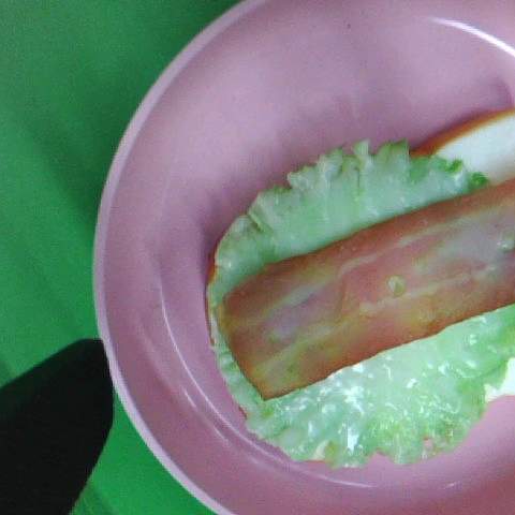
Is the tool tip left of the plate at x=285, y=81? No
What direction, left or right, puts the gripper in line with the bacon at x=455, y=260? Right, I think.
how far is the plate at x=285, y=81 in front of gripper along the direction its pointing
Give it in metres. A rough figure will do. Something like 0.09 m.
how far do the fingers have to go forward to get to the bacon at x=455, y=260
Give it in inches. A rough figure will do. Looks like 2 in.
